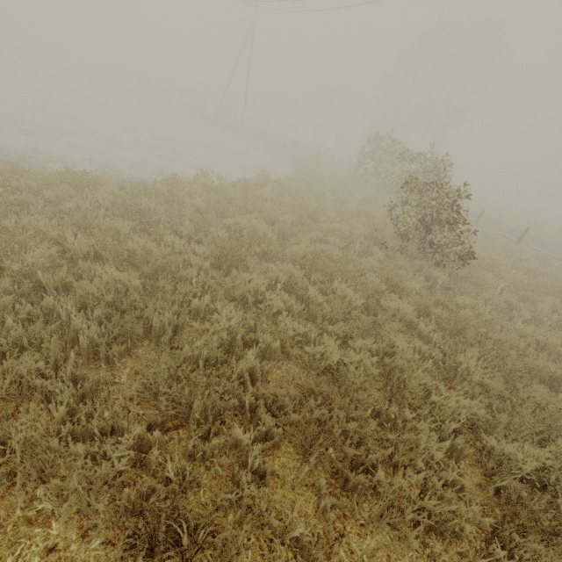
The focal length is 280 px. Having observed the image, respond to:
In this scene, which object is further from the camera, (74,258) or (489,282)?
(489,282)

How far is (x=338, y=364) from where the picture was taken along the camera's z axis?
3957mm

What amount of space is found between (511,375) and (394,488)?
3801 mm

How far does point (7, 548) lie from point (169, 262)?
10.6ft

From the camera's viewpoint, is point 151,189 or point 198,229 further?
point 151,189

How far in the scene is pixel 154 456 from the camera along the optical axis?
2598 millimetres

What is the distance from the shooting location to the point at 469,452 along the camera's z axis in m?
3.20

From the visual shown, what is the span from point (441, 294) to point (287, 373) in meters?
4.65

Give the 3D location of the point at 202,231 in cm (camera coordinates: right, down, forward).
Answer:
(-183, -116, 655)

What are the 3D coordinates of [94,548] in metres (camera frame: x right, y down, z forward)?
(-1.33, 1.91, 2.01)

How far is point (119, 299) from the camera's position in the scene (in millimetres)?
3971

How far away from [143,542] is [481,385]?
5062mm

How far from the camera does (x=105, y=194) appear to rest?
20.8 ft

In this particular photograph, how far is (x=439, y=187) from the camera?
7.34m

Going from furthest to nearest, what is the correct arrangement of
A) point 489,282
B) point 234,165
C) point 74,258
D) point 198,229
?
point 234,165
point 489,282
point 198,229
point 74,258

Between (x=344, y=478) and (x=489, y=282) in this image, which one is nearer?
(x=344, y=478)

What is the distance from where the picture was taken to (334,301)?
4926mm

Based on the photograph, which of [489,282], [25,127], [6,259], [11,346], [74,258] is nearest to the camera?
[11,346]

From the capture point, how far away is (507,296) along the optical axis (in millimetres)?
7629
